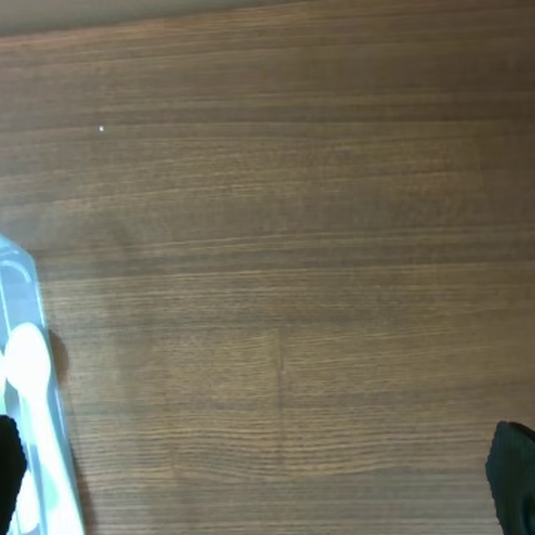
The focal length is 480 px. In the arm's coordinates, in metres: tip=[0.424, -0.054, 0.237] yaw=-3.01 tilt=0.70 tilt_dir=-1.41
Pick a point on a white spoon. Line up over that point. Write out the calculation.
White spoon: pixel (26, 351)
Going straight down, the gripper lands at: (262, 413)
Error right in the picture ≈ -0.169 m
Error up in the picture ≈ 0.041 m
Picture right, in the arm's axes = (cos(yaw), sin(yaw)) = (cos(-3.01), sin(-3.01)) = (-0.991, -0.131)
Picture up, in the arm's axes = (-sin(yaw), cos(yaw)) = (0.131, -0.991)
Move = error right × picture right + error up × picture up = -0.169 × (-0.991, -0.131) + 0.041 × (0.131, -0.991) = (0.173, -0.018) m
Goal = tip + move = (0.424, -0.054) + (0.173, -0.018) = (0.597, -0.072) m
Length of the move = √(0.173² + (-0.018)²) = 0.174 m
Lined up before the move (within 0.02 m)? 0.174 ≥ 0.02, so no
